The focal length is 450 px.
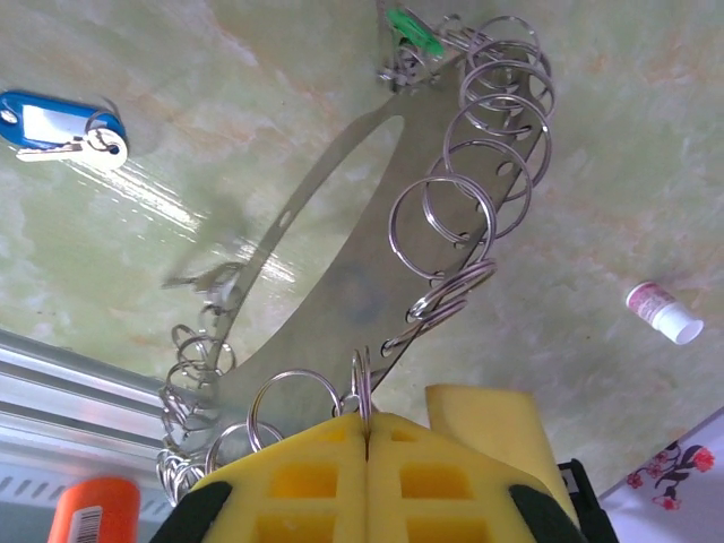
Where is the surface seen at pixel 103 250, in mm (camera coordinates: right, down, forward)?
(-132, -11, 226)

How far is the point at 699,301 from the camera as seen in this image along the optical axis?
41.9 centimetres

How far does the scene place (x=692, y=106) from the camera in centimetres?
28.5

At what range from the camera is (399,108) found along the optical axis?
0.753 ft

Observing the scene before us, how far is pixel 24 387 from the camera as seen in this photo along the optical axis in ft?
0.852

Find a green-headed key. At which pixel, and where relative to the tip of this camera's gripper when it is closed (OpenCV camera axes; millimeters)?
[410,28], offset (22, -144, 114)

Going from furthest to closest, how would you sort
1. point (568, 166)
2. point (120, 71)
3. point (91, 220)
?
point (568, 166)
point (91, 220)
point (120, 71)

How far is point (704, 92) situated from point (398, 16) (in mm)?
215

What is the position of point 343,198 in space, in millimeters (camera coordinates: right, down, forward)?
(-11, -41, 249)

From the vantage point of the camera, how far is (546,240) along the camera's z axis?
31.4 cm

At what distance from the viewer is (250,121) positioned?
0.212 metres

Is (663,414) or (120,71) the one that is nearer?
(120,71)

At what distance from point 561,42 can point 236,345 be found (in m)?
0.258

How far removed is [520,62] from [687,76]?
13.1 centimetres

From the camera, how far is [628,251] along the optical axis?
348 millimetres

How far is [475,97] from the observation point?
233 mm

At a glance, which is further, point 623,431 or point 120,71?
point 623,431

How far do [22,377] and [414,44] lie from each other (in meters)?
0.284
